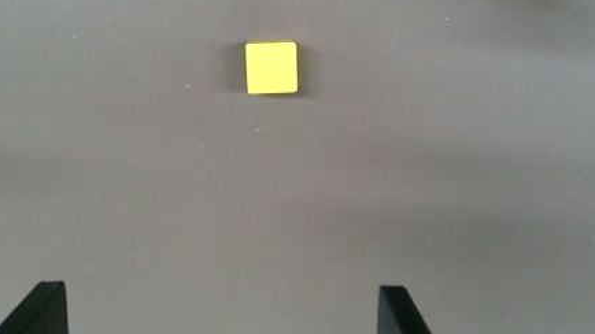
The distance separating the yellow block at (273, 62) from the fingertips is 0.369 metres.
